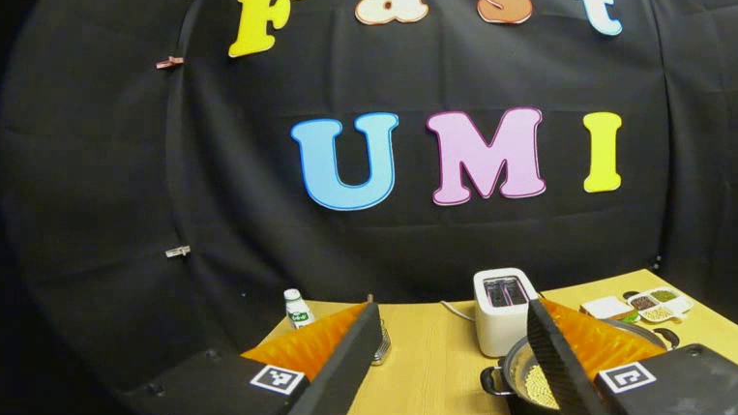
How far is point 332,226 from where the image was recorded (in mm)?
1006

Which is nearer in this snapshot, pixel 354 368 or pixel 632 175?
pixel 354 368

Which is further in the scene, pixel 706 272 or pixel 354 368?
pixel 706 272

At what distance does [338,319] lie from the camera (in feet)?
0.452

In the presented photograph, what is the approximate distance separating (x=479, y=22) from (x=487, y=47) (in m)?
0.106

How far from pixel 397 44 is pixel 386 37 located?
0.045 m

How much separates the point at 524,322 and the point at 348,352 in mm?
552

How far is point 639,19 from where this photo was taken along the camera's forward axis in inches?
24.41

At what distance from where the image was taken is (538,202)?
0.875 m

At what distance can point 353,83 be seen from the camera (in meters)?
0.897

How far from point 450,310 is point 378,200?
42.8 cm

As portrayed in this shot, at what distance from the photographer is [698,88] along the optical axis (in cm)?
52.6

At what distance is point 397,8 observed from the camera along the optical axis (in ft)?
2.681

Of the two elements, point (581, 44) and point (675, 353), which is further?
point (581, 44)

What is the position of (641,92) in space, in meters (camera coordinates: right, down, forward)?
(0.922, -0.437, 0.703)

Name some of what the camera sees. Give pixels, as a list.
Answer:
- table (434, 409)
- pot (517, 371)

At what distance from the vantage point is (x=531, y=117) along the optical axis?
81.4 cm

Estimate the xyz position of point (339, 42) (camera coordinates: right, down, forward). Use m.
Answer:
(-0.128, -0.581, 0.874)
